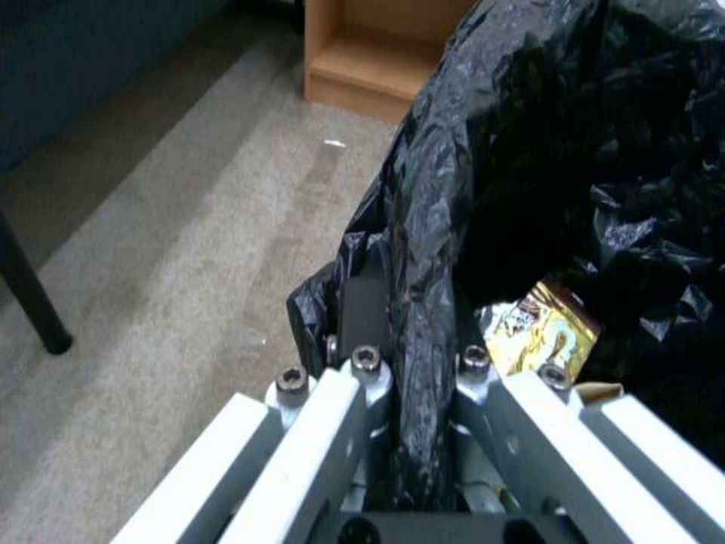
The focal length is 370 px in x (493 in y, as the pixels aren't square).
Operator: Is the point at (x=452, y=474) more remote from the camera than the point at (x=583, y=256)? True or false?
Robot: false
Operator: I'd like the distance from the camera to the gold-brown wrapper at (x=540, y=336). (Unit: inches) Number only.
Robot: 9.2
Operator: Find the distance between the point at (x=399, y=396) and the camera. (Unit: inches) Number only.
Robot: 3.6
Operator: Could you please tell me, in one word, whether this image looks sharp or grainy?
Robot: Grainy
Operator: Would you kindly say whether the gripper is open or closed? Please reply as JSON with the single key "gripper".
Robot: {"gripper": "open"}
Operator: For this photo, is the point at (x=194, y=202) or the point at (x=367, y=114) closer to the camera?
Robot: point at (x=194, y=202)
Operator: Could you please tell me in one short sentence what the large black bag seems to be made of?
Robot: It seems to be made of thin, shiny plastic.
